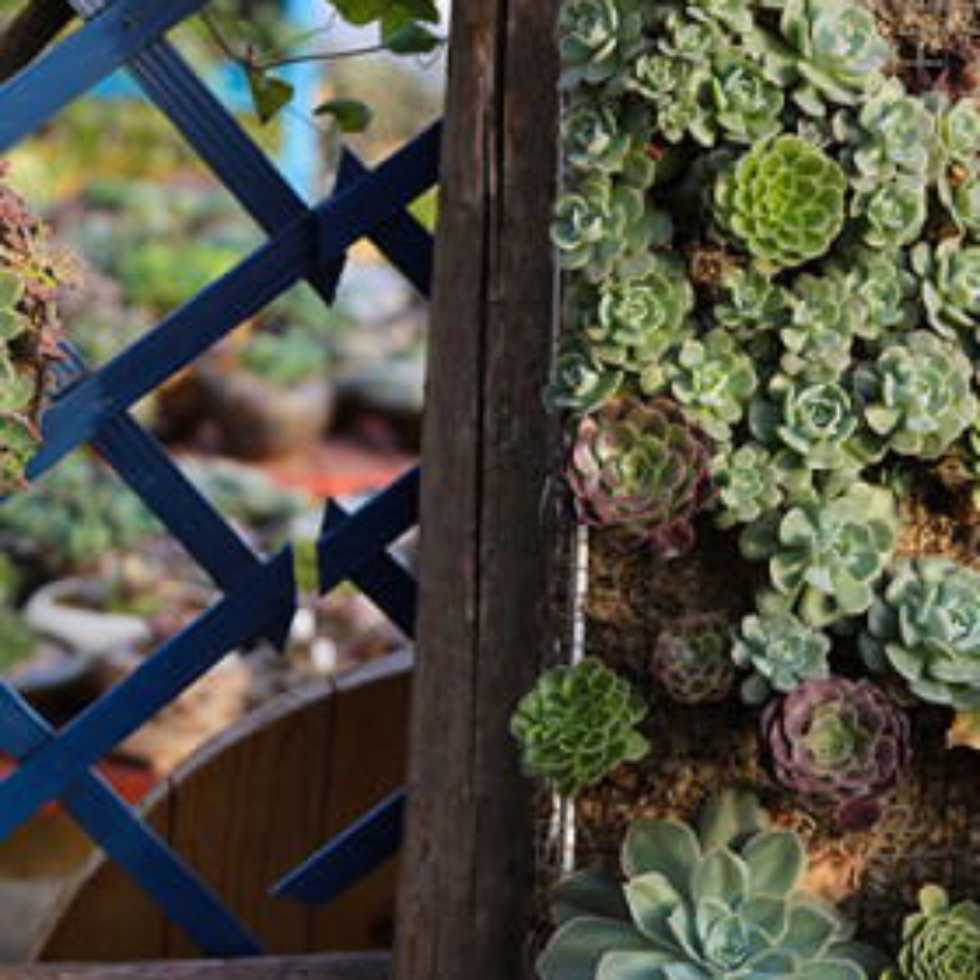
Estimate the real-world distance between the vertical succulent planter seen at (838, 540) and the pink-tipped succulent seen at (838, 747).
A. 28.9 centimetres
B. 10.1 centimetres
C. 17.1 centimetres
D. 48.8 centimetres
B
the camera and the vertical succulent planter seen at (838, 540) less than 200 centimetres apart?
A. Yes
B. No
A
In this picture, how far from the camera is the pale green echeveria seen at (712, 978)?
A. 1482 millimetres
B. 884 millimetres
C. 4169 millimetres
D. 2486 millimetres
A
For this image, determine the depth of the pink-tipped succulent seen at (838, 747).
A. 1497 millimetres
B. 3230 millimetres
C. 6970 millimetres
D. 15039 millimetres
A
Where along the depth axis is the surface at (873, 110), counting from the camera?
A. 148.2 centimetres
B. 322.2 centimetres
A
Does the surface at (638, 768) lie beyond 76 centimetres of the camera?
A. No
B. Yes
B
